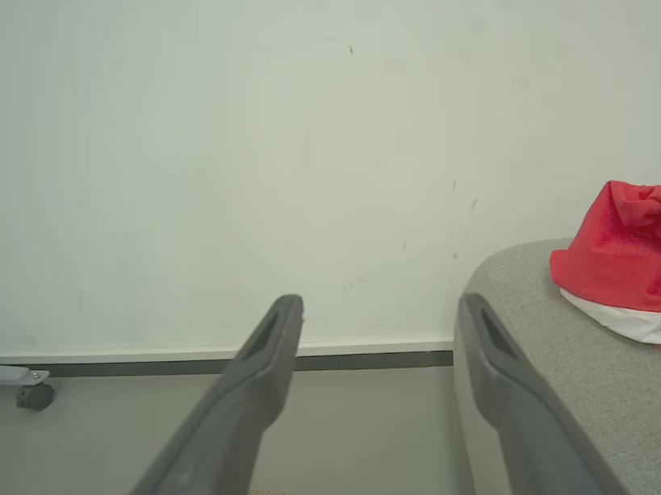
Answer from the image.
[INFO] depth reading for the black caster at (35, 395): 33.5 inches
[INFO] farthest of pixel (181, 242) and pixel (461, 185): Pixel (181, 242)
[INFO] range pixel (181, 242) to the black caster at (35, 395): 18.2 inches
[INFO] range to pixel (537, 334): 13.5 inches
